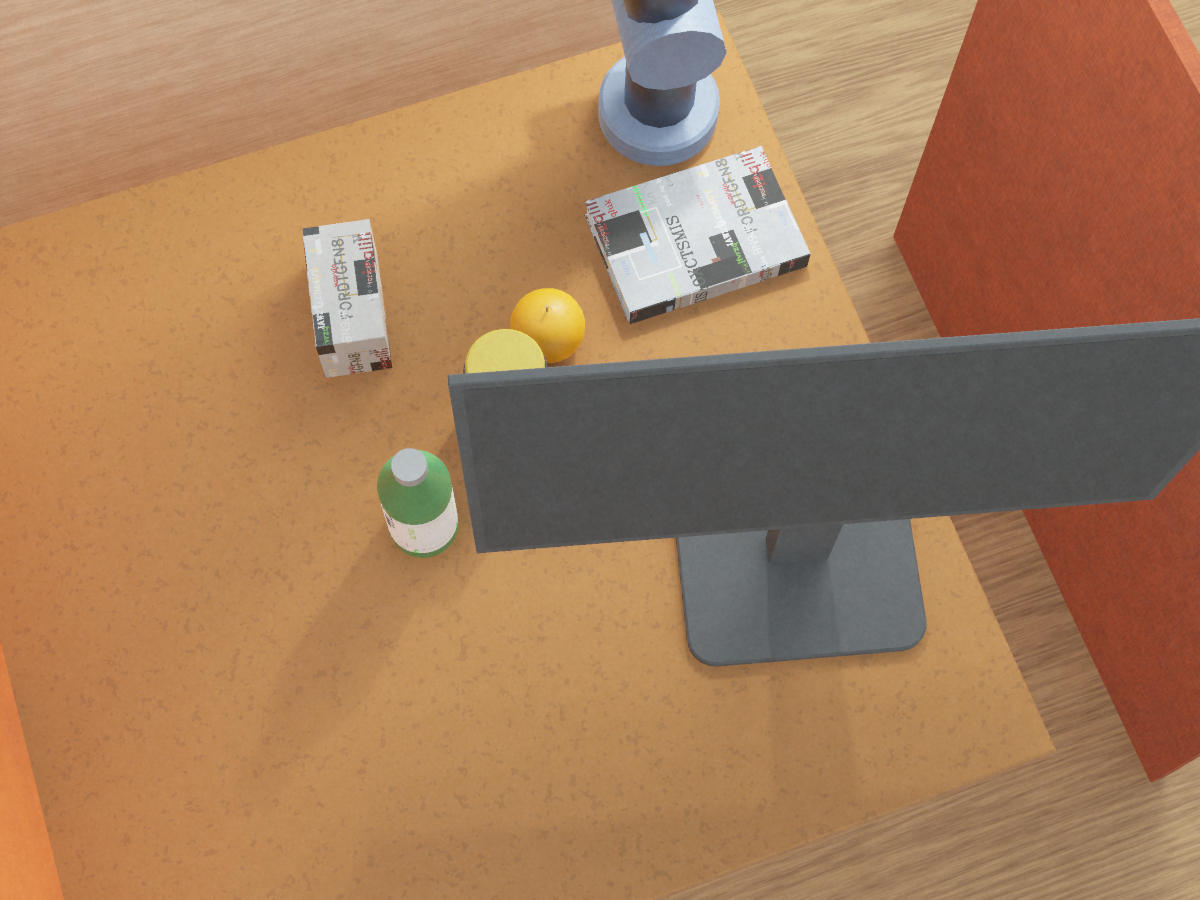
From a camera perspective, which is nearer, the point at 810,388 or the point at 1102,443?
the point at 810,388

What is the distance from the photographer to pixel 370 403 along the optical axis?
1.682 meters

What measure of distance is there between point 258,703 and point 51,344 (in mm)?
418

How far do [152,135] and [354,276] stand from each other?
0.445 m

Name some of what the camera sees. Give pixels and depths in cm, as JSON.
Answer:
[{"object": "box", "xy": [346, 298], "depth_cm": 164.1}, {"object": "monitor", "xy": [821, 465], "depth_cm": 135.2}]

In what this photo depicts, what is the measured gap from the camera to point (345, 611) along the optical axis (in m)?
1.607

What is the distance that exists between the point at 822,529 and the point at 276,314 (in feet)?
1.896

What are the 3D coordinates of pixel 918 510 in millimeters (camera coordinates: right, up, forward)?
(268, -51, 1478)

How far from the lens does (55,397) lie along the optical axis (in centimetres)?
168.0

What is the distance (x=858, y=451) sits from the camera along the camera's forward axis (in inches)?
52.38

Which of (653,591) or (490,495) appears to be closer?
(490,495)

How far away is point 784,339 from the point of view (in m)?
1.712

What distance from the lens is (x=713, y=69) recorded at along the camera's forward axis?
1.647m

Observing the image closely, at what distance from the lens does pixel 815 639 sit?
5.228ft

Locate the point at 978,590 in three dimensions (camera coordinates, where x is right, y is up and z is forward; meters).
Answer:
(0.350, -0.130, 1.623)

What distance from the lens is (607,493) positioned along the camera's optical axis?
136.9 cm

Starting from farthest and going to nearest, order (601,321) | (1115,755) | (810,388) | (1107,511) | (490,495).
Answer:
1. (1115,755)
2. (1107,511)
3. (601,321)
4. (490,495)
5. (810,388)

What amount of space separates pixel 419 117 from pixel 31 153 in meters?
0.446
